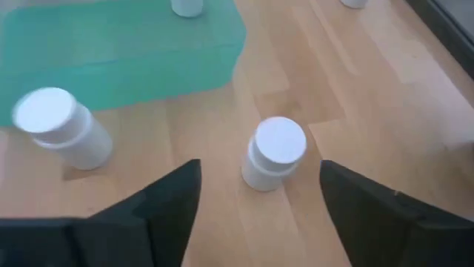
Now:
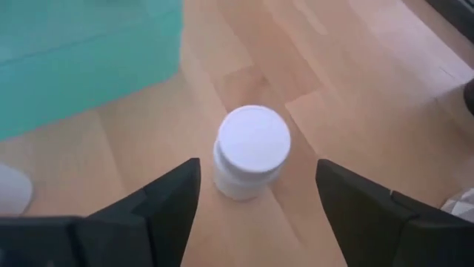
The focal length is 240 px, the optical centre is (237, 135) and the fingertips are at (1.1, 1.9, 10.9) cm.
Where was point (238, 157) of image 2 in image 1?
[267, 149]
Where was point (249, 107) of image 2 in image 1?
[280, 118]
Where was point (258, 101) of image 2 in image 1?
[288, 117]
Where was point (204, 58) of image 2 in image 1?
[251, 77]
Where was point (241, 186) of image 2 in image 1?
[263, 174]
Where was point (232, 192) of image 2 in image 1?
[253, 182]
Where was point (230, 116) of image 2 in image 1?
[266, 122]
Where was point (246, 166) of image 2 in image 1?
[271, 157]
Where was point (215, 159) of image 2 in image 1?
[249, 151]
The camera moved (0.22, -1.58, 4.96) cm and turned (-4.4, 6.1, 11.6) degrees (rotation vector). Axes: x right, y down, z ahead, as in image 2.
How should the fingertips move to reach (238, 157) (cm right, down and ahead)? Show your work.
Match in image 1: (267, 149)
Lens distortion: small
Without the rotation = (267, 149) rotated by (4.4, -6.1, -11.6) degrees = (242, 127)
Shift in y = 127 - 157 = -30 px
Pixels from centre = 127 - 135 = -8 px
Depth = (focal length * move down - pixels from centre * move ahead) / shift = (240 * (-1.58) - (-8) * 4.96) / (-30) = (-379.2 - (-39.68)) / (-30) = -339.52 / (-30) = 11.3 cm
Right of the camera = (x - centre x) * depth / focal length = (238 - 237) * 11.3 / 240 = 0.0 cm
Down from the camera = (y - centre y) * depth / focal length = (157 - 135) * 11.3 / 240 = 1.0 cm
Offset = (right, down, depth) - fingertips = (0.0, 1.0, 11.3) - (1.1, 1.9, 10.9) = (-1.1, -0.9, 0.4) cm
Between the fingers? maybe
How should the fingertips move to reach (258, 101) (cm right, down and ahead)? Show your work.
Match in image 1: (288, 117)
Lens distortion: small
Without the rotation = (288, 117) rotated by (4.4, -6.1, -11.6) degrees = (256, 92)
Shift in y = 92 - 101 = -9 px, too small to triangulate
Estimated depth ≈ 21.1 cm
Right of the camera = (x - centre x) * depth / focal length = (258 - 237) * 21.1 / 240 = 1.8 cm
Down from the camera = (y - centre y) * depth / focal length = (101 - 135) * 21.1 / 240 = -3.0 cm
Offset = (right, down, depth) - fingertips = (1.8, -3.0, 21.1) - (1.1, 1.9, 10.9) = (0.7, -4.9, 10.2) cm
Between the fingers? no
